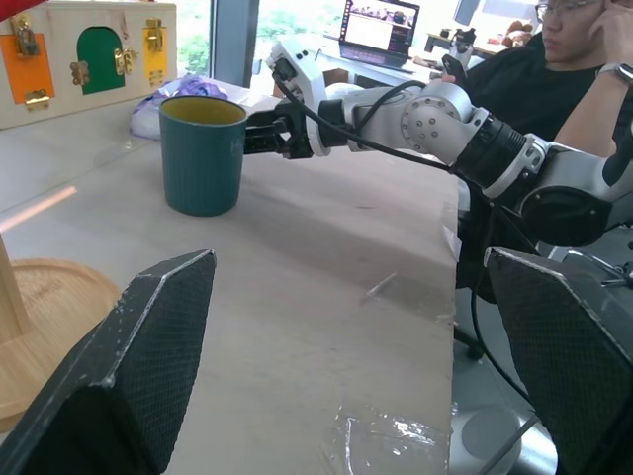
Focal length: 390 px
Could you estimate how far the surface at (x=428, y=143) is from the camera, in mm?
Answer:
334 mm
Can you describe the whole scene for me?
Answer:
Two dark gripper fingers frame a grey tabletop holding a teal cup, a round wooden piece and a wooden box with colourful little doors and metal latches. A white and black robot arm extends in from the right, its end at the cup. Behind it, a person in glasses sits with a hand to their head, and an open laptop stands near bright windows.
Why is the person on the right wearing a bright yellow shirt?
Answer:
The person's shirt is actually black, not bright yellow.
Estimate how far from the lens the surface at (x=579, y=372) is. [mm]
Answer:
66 mm
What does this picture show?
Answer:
A robot arm reaches across a table toward a mug-like cup, with a person sitting in the background and dark gripper fingers in the foreground.
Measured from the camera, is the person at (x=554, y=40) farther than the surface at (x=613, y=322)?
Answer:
yes
